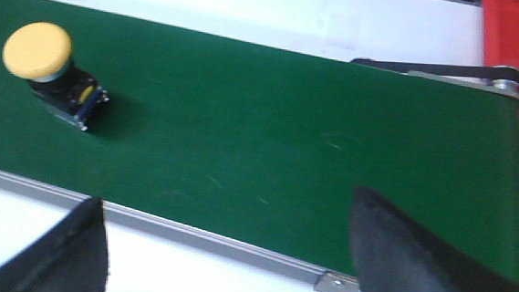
Seen from the wrist camera, the green conveyor belt located at column 238, row 140 is offset from the fingertips by 8 mm to the right.
In the wrist camera image, pointing straight at the yellow button located at column 37, row 50 requires the gripper to move up.
To be level with the yellow button located at column 37, row 50, the gripper must still advance 142 mm.
The forward offset of the green conveyor belt located at column 238, row 140 from the gripper's fingertips along the tool axis is 178 mm.
The lateral correction needed for the yellow button located at column 37, row 50 is to the left.
